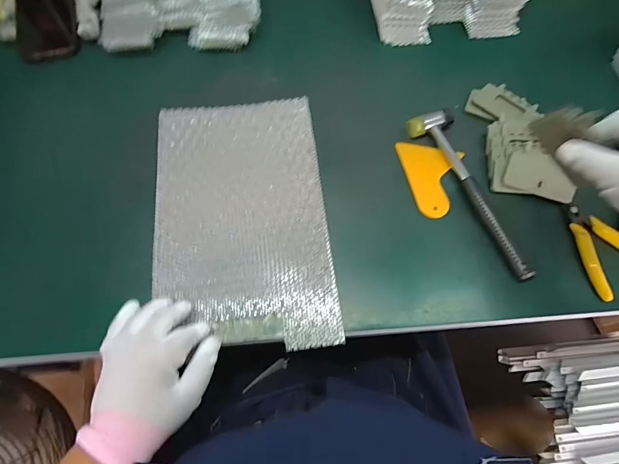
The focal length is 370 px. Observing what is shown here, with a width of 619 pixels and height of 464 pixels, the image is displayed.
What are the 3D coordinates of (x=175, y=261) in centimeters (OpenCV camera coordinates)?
(-15.3, 3.4, 42.5)

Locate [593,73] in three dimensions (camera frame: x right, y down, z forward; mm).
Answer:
(566, -316, 753)

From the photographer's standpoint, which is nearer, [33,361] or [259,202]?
[259,202]

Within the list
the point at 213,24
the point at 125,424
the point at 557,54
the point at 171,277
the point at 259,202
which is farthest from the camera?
the point at 557,54

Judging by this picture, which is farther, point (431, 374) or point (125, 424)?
point (431, 374)

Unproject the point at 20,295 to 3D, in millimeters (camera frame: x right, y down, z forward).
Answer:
(-571, 125, 731)

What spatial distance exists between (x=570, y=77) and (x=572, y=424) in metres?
0.66

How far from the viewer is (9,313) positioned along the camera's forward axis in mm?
711

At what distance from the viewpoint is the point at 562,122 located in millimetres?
343

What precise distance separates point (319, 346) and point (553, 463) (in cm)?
35.5

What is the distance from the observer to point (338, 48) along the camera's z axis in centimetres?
56.9

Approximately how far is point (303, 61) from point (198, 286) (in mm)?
366

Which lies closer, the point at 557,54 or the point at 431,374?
the point at 431,374

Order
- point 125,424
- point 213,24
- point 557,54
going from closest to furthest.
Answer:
point 125,424
point 213,24
point 557,54

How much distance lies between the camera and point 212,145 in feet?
1.64

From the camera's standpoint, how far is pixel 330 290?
41.0 cm

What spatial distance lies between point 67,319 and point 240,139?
0.65 m

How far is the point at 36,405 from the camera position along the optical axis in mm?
841

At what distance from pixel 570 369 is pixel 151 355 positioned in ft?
1.77

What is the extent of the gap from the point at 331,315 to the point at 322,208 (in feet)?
0.43

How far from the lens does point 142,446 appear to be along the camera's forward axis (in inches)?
11.95

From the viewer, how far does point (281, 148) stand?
19.57 inches

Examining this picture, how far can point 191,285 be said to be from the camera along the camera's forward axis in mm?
415
